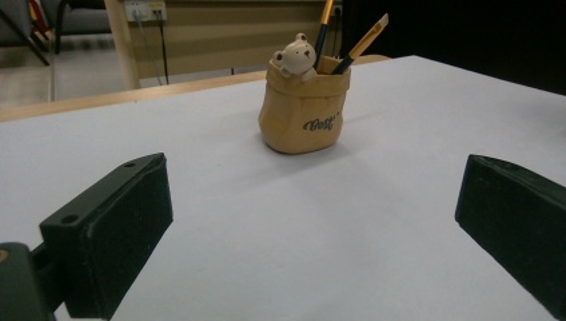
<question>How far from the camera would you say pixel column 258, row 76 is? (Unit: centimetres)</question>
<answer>54.2</answer>
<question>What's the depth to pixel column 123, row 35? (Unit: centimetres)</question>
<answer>137.4</answer>
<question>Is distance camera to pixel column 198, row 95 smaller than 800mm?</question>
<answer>yes</answer>
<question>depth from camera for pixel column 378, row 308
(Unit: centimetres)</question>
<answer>15.8</answer>
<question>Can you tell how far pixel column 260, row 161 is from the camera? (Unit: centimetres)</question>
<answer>27.1</answer>
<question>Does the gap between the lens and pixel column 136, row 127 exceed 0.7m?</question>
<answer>no</answer>
